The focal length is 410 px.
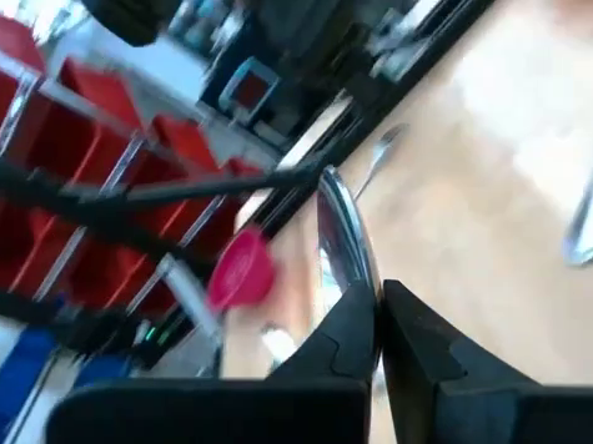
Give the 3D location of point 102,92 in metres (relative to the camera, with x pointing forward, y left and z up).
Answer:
(1.557, 0.707, 0.475)

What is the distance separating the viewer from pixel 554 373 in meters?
0.199

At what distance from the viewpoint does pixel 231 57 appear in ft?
8.164

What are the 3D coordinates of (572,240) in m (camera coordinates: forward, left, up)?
(0.224, -0.163, -0.011)

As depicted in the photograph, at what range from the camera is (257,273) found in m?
0.507

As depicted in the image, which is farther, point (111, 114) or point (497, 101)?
point (111, 114)

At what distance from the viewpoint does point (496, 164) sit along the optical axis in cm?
30.4

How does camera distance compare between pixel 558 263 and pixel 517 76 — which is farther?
pixel 517 76

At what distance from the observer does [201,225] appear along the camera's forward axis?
68.12 inches

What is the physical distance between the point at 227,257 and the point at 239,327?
0.097 meters

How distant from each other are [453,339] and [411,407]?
0.051 ft

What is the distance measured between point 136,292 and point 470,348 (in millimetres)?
2086

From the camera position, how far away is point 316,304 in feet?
1.393

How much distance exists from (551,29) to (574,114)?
0.109 metres

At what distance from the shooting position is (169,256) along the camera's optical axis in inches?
24.36

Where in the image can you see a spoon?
(343, 241)

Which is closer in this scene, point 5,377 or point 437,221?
point 437,221

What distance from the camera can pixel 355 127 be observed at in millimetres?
510
